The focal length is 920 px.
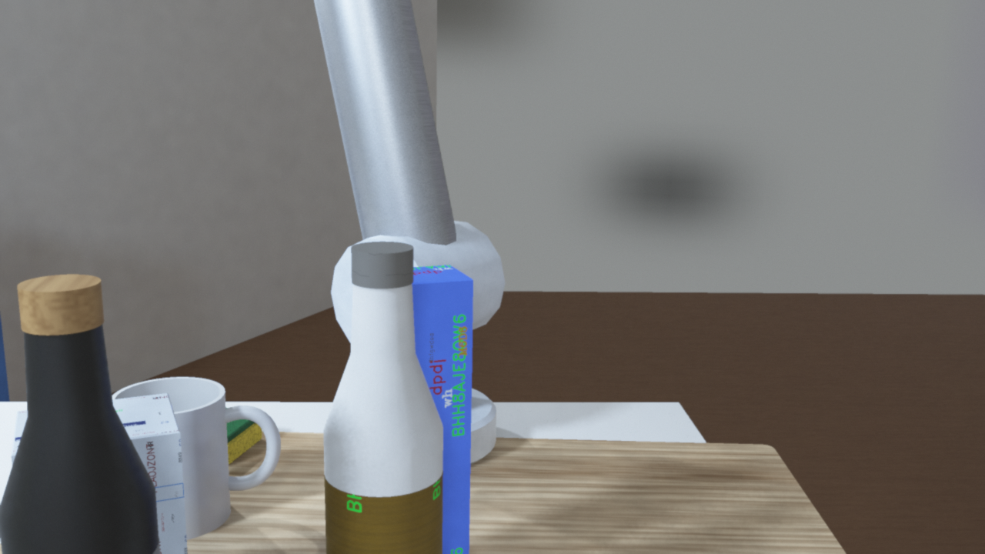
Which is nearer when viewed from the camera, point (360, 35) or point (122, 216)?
point (360, 35)

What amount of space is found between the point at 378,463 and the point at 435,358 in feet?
0.32

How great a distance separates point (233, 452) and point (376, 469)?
13.43 inches

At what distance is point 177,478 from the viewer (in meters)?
0.47

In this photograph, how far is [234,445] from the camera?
74.1 cm

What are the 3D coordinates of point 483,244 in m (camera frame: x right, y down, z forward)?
(-0.007, -0.027, 0.767)

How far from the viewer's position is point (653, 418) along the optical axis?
2.809 feet

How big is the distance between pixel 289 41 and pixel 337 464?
4103 millimetres

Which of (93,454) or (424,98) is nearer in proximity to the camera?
(93,454)

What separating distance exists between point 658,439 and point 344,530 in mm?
418

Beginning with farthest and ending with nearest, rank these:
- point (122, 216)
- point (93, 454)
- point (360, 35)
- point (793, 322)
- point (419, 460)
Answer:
point (793, 322) → point (122, 216) → point (360, 35) → point (419, 460) → point (93, 454)

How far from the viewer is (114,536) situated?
0.37 metres

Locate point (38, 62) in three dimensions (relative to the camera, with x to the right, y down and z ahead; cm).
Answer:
(-152.3, -71.8, 309.4)

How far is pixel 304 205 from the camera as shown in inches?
178.16

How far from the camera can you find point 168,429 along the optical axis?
468mm

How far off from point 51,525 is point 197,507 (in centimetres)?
27.5

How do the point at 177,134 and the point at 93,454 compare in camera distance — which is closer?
the point at 93,454

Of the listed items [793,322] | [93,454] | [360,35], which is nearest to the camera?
[93,454]

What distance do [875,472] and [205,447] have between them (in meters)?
2.81

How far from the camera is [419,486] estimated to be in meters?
0.45

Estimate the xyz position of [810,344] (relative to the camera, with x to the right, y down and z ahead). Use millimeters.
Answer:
(1501, 318, 4356)

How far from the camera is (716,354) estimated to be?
4176 millimetres

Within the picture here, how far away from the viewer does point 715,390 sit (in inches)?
145.99
